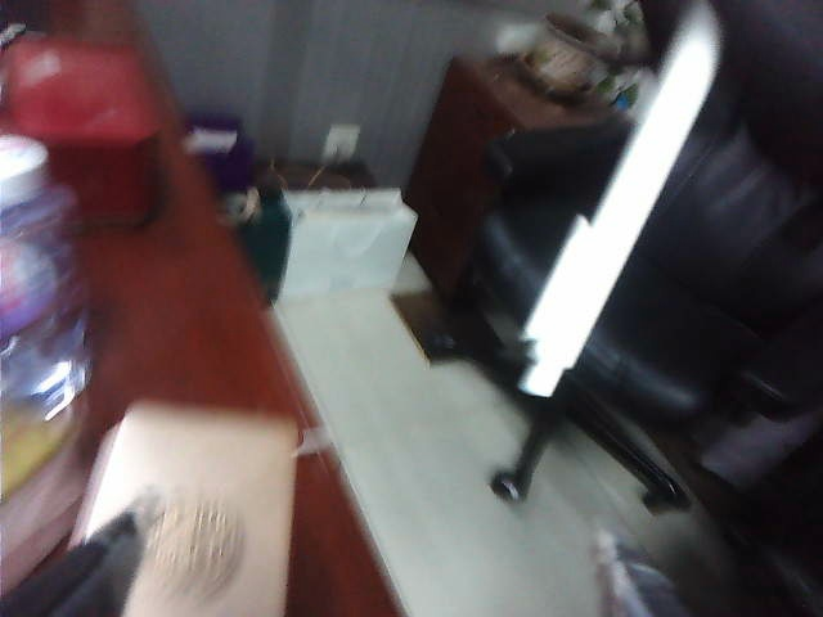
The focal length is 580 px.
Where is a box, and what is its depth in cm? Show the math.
Pixel: (350, 234)
Edge pixels: (347, 191), (349, 289)
Span in the image = √((349 - 347)² + (289 - 191)²) = 98 px
Actual span ≈ 27.1 cm
Depth = focal length · actual span / span in the image = 580 · 27.1 / 98 = 160.4 cm
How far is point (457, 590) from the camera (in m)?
1.15
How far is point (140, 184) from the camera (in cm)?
50.6
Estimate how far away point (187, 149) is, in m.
0.65
